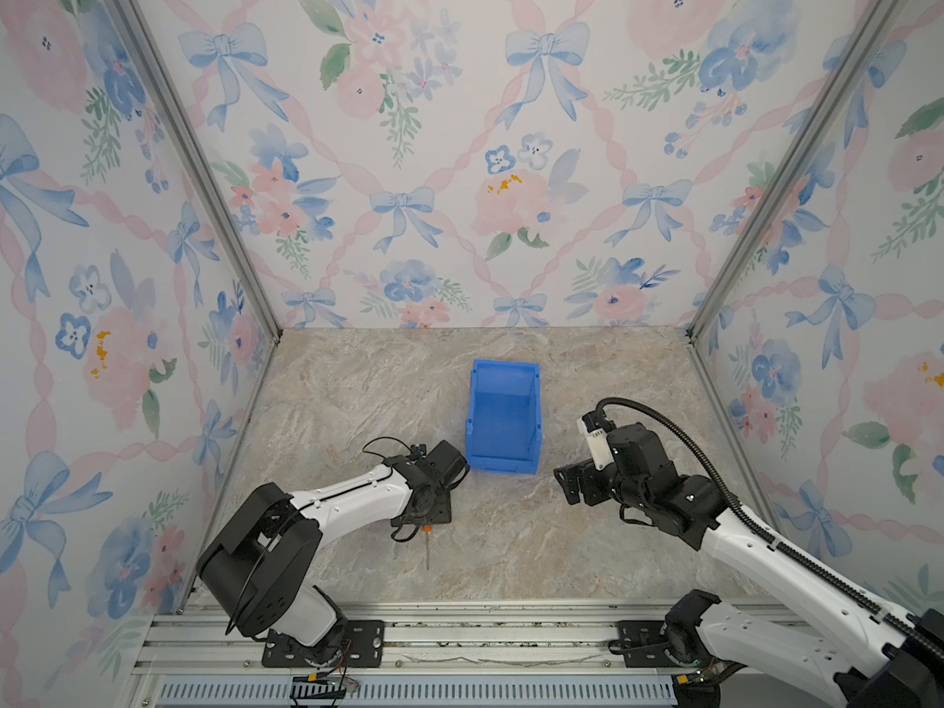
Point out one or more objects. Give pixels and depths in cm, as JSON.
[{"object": "perforated metal vent strip", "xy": [249, 692], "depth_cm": 71.5}]
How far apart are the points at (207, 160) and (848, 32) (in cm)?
118.0
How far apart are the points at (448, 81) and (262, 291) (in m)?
0.681
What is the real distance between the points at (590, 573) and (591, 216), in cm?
75.6
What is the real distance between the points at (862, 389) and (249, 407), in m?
1.284
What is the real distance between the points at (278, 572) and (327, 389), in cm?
70.5
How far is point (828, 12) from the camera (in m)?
0.719
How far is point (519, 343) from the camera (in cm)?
120.4
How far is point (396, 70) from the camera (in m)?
0.783
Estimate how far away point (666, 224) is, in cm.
100.7
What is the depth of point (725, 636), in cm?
60.0
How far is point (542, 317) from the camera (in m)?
1.230
